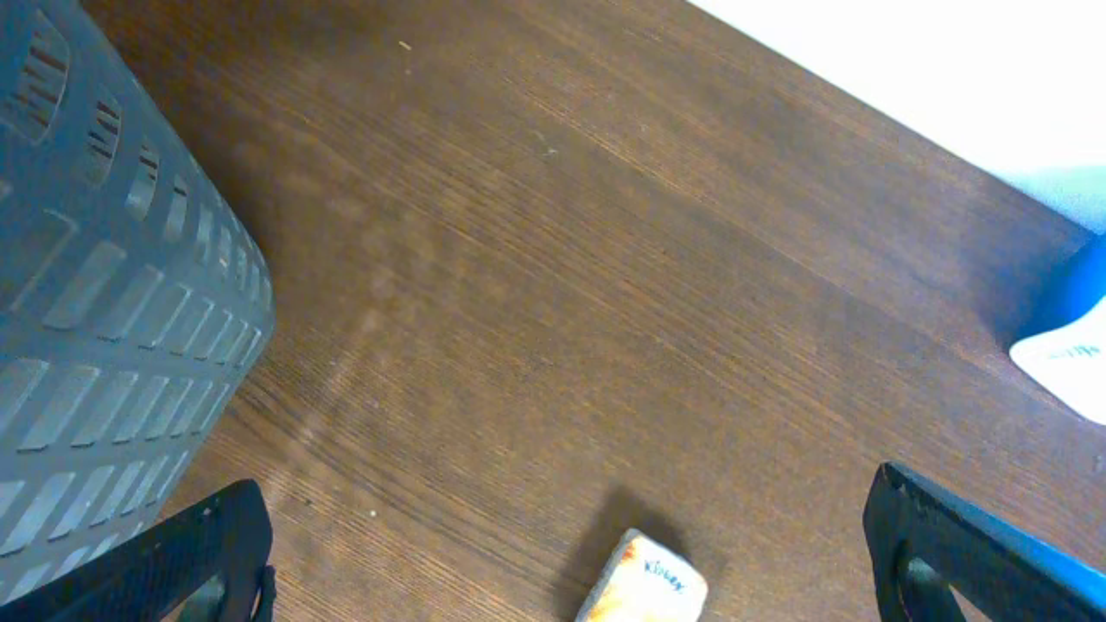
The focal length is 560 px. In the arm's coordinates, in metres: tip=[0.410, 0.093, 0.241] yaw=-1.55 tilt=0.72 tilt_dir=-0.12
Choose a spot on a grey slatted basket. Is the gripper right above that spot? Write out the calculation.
Grey slatted basket: at (135, 291)
Where the gripper would land: (503, 471)
Gap right in the picture: about -0.126 m
Gap up in the picture: about 0.060 m
Picture right, in the arm's axes = (cos(yaw), sin(yaw)) = (cos(-1.55), sin(-1.55)) = (0.021, -1.000)
Picture up, in the arm's axes = (-sin(yaw), cos(yaw)) = (1.000, 0.021)
Move = gap right * picture right + gap up * picture up = -0.126 * (0.021, -1.000) + 0.060 * (1.000, 0.021) = (0.057, 0.127) m
Goal = tip + move = (0.410, 0.093) + (0.057, 0.127) = (0.467, 0.220) m
Length of the move = sqrt(0.057^2 + 0.127^2) = 0.139 m
Lined up (within 0.02 m)? 0.139 >= 0.02, so no
